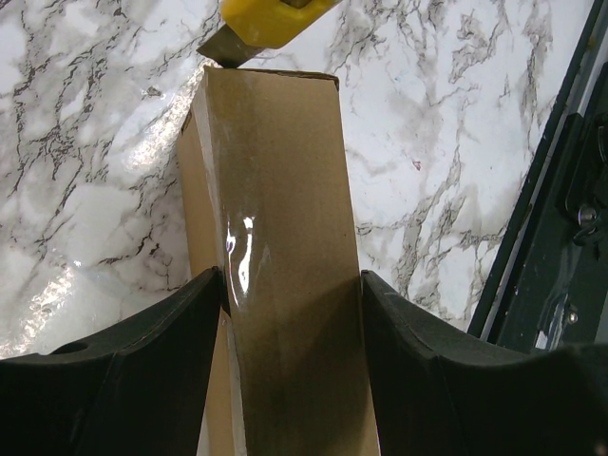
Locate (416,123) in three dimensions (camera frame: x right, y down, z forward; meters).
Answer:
(0.083, -0.082, 0.279)

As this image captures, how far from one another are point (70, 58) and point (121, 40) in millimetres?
27

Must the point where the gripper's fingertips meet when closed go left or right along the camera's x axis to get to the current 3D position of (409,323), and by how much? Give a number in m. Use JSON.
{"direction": "right", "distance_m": 0.031}

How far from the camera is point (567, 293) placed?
349 mm

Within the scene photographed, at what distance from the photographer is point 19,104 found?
172 mm

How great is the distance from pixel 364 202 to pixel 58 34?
0.634 ft

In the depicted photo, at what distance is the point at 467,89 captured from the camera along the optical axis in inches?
12.04

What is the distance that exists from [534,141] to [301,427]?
34.3 centimetres

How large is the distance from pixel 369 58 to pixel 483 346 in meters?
0.238

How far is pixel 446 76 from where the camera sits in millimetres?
296

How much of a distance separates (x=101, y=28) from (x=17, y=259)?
12.2cm

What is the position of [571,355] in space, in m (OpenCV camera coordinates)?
(0.025, 0.012, 0.034)

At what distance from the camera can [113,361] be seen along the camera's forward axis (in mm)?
65

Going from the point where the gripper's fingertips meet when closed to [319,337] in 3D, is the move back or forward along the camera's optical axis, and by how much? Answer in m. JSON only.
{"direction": "back", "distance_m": 0.025}

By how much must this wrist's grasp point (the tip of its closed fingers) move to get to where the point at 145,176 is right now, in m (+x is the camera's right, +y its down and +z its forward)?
(-0.078, -0.048, 0.045)

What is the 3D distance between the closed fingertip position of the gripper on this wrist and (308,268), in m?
0.026

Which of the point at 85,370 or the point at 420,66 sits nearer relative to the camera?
the point at 85,370

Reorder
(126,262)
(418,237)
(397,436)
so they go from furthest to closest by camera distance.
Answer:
(418,237) → (126,262) → (397,436)

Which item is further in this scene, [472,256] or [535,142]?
[535,142]

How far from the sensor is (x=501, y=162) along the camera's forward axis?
1.050 feet

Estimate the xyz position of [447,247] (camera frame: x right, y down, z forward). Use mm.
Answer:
(109, 12, 287)

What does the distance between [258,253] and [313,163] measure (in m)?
0.037

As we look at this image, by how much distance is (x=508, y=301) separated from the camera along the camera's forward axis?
0.319m

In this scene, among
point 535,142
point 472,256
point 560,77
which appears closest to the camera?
point 472,256

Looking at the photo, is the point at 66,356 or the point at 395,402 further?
the point at 395,402

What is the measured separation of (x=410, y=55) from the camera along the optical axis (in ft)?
0.919

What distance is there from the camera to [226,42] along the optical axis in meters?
0.105
